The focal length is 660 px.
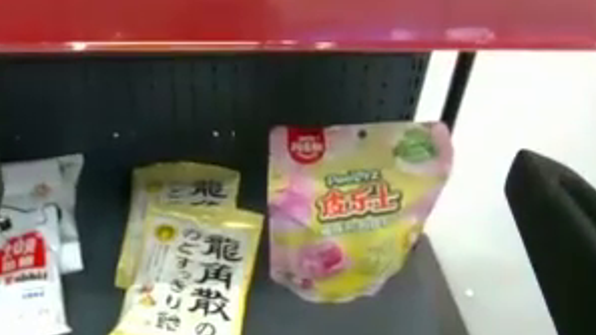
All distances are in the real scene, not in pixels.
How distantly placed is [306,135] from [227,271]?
0.621 feet

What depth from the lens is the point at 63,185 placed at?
0.744 meters

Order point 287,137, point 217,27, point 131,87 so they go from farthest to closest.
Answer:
point 131,87, point 287,137, point 217,27

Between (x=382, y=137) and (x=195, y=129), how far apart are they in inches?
10.99

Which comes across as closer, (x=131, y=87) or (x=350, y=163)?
(x=350, y=163)

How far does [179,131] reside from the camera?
81.5 centimetres

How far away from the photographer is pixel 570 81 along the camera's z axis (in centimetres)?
208.8

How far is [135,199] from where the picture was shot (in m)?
0.771

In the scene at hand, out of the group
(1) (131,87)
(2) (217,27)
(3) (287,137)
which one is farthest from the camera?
(1) (131,87)

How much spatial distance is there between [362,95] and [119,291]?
1.203 feet

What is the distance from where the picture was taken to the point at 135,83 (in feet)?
2.493

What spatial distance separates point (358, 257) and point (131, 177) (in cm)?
30.2

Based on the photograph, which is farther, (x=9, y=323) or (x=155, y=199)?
(x=155, y=199)

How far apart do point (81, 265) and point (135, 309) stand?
0.093 metres

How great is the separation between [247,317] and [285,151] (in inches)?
7.60

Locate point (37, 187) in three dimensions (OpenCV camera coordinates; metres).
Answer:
(-0.298, 0.023, 0.727)

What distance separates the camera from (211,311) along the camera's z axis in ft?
2.188

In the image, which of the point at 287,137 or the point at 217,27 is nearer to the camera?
the point at 217,27

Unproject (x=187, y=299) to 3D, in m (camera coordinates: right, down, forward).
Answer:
(-0.113, 0.138, 0.671)

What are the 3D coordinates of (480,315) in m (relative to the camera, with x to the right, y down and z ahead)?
(0.374, 0.312, 1.429)

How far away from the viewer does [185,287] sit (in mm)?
681

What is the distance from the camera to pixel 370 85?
2.646 ft

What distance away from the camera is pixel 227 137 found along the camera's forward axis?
83.3 cm
